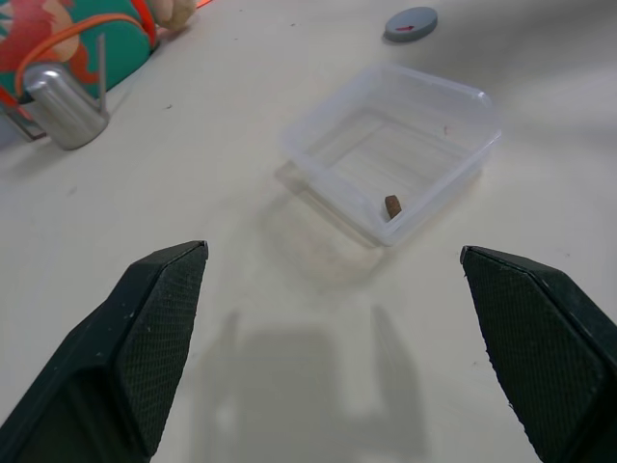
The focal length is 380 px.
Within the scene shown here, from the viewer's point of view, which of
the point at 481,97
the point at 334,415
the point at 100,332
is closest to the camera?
the point at 100,332

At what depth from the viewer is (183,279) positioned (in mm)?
87

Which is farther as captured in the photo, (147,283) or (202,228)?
(202,228)

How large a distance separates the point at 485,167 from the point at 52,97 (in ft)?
1.524

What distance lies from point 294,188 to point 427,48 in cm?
18.8

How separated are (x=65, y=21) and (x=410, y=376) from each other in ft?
1.843

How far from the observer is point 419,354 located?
0.593ft

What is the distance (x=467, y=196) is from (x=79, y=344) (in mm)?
220

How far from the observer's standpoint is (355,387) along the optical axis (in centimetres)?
18.3

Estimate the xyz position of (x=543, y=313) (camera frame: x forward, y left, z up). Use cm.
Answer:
(7.1, -4.4, -1.5)

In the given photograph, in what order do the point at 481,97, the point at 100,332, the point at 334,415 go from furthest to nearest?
1. the point at 481,97
2. the point at 334,415
3. the point at 100,332

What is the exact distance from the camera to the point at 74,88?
17.72 inches

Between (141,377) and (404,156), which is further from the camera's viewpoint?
(404,156)

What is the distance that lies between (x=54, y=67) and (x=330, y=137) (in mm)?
359

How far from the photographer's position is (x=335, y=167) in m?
0.287

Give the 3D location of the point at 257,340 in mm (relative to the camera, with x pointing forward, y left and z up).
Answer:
(221, 30, -63)

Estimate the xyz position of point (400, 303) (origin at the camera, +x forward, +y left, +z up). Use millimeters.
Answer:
(203, -49, -37)

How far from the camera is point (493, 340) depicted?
8.9cm

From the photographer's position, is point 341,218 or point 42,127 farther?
point 42,127

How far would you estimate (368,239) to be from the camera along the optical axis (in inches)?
9.31

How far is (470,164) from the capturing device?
0.729 feet

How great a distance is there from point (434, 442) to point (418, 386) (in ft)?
0.078

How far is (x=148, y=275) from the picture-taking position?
0.245 feet
